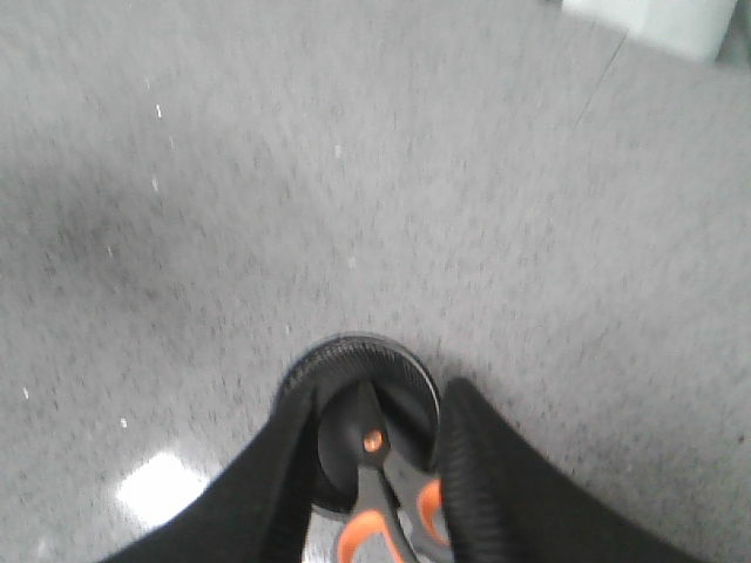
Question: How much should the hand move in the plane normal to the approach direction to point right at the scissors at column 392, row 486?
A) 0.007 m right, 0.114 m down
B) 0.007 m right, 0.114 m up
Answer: A

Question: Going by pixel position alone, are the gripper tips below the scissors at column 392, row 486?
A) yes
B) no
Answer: B

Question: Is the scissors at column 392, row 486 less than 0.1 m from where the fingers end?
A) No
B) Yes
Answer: A

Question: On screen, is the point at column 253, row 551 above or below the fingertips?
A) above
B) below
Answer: B

